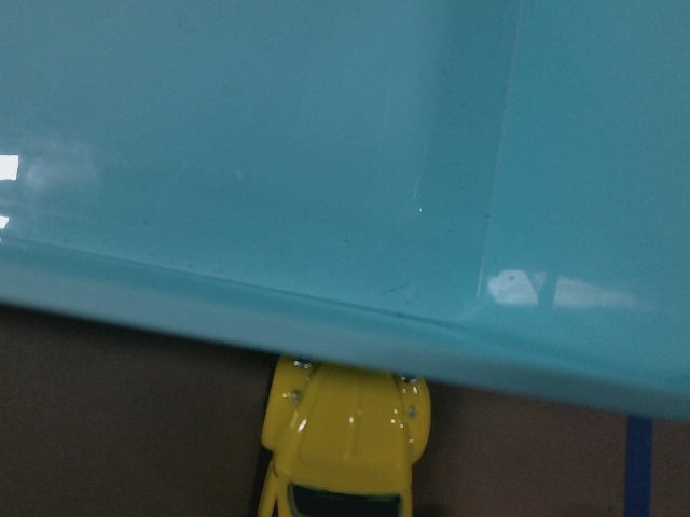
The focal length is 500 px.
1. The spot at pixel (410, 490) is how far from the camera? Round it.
~5 inches.
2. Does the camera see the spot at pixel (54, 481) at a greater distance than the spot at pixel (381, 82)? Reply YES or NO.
NO.
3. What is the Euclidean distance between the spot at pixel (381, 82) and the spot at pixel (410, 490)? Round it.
~5 inches.
